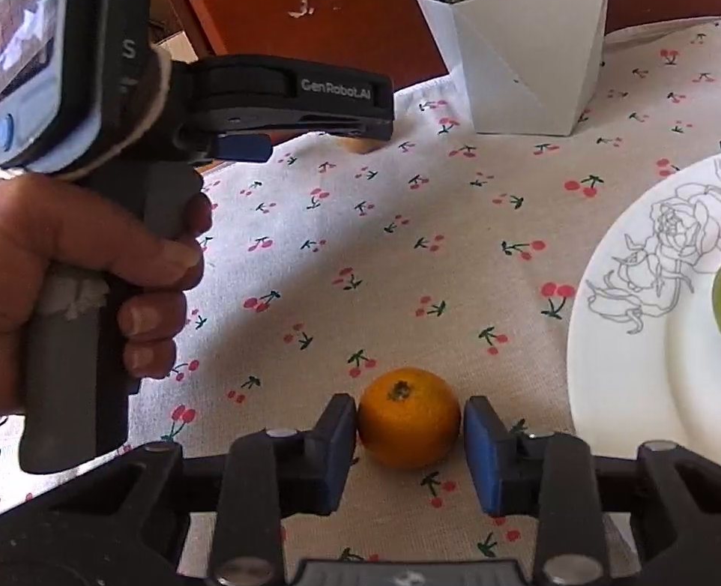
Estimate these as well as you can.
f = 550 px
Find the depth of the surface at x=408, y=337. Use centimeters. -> 20.4 centimeters.
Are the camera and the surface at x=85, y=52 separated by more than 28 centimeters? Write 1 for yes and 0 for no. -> 0
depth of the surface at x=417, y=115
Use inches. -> 12.9 inches.
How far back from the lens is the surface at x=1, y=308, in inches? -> 5.9 inches.
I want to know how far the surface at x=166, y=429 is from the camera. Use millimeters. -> 212 millimeters.
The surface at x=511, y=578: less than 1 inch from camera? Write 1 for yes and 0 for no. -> 0
